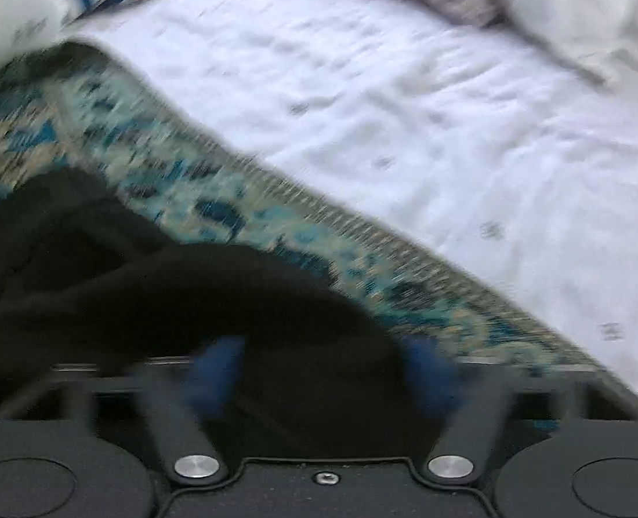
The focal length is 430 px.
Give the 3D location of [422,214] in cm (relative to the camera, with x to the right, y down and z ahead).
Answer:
(5.4, -2.3, 22.1)

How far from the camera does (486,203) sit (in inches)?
9.21

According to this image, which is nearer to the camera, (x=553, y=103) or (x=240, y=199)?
(x=240, y=199)

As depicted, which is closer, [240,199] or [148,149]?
[240,199]

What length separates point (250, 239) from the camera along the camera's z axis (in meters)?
0.20

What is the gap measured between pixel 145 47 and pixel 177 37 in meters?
0.04

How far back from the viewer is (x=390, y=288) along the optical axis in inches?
7.26

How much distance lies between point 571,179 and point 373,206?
157mm

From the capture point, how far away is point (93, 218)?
0.18 m

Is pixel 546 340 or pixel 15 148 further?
pixel 15 148

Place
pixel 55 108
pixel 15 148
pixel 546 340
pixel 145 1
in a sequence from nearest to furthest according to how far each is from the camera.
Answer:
pixel 546 340 → pixel 15 148 → pixel 55 108 → pixel 145 1

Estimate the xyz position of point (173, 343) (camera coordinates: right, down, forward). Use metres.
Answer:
(-0.050, 0.029, 0.141)

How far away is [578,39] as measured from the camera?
43.1 centimetres

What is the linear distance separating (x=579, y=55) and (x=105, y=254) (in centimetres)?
55.9

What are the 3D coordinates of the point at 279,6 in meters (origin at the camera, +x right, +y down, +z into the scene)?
(-0.051, -0.316, 0.475)

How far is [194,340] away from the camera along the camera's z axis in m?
0.14

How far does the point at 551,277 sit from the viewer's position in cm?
19.7

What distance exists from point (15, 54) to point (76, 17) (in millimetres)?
191

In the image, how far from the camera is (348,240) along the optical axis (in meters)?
0.20

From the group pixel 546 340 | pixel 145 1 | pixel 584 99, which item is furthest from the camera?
pixel 145 1

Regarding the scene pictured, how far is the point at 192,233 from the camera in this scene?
20.0 cm

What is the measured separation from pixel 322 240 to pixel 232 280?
0.06m

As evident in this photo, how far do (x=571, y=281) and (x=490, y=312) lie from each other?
0.196ft
